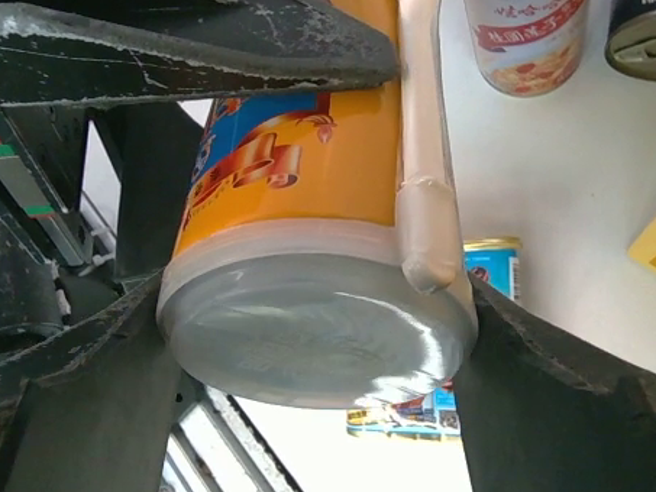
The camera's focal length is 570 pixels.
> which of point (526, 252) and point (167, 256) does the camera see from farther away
point (526, 252)
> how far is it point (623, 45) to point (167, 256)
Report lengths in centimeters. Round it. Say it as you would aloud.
twenty-seven centimetres
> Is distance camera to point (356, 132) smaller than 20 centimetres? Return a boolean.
true
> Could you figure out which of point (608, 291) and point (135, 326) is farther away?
point (608, 291)
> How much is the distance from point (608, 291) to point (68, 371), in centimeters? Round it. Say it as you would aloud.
thirty-one centimetres
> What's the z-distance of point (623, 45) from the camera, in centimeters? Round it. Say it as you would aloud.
thirty centimetres
